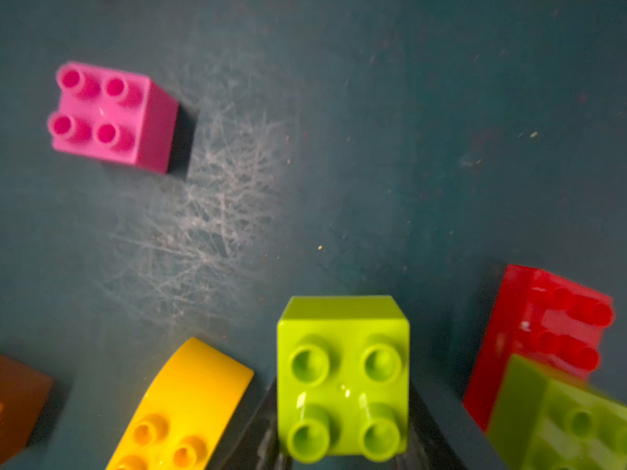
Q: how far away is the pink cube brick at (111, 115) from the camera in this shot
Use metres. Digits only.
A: 0.108
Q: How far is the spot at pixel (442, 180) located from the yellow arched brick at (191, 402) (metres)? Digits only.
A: 0.135
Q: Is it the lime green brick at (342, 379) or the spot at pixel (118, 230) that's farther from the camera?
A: spot at pixel (118, 230)
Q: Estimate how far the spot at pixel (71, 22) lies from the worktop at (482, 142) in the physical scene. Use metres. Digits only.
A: 0.195
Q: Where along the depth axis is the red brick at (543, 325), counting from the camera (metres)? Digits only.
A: 0.096
